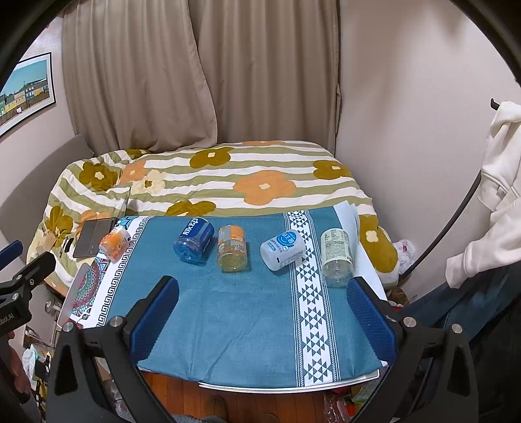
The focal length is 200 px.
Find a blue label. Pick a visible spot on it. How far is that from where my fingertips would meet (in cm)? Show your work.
Where the fingertips would meet: pixel (262, 277), depth ≈ 12.9 cm
Blue label: pixel (286, 238), depth ≈ 37.8 cm
Ahead = object depth − fingertip depth = 37.8 − 12.9 = 24.9 cm
Right of the fingertips ≈ 4.8 cm
Down from the fingertips ≈ -0.5 cm
Straight-line distance = √(ahead² + right² + down²) = √(24.9² + 4.8² + (-0.5)²) = 25.4 cm
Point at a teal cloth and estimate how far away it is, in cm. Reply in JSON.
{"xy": [228, 332], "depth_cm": 30.2}
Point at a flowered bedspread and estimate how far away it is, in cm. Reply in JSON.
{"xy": [248, 178], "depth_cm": 98.2}
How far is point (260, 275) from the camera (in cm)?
38.8
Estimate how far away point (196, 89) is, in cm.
102.7
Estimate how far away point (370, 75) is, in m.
0.746
